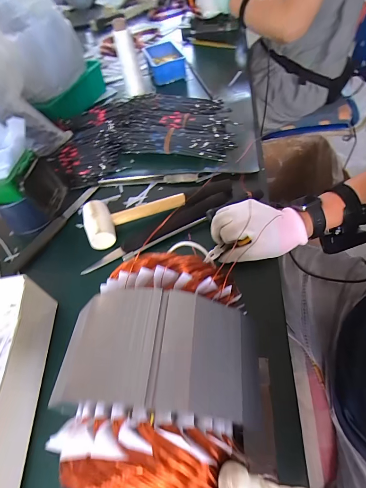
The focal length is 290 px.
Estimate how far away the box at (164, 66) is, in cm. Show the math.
Endpoints: (159, 42), (170, 83)
True span ≈ 12.1 cm
Span in pixels = √((170 − 159)² + (83 − 42)²) = 42 px
Depth = focal length × true span / span in pixels = 290 × 12.1 / 42 = 83.5 cm
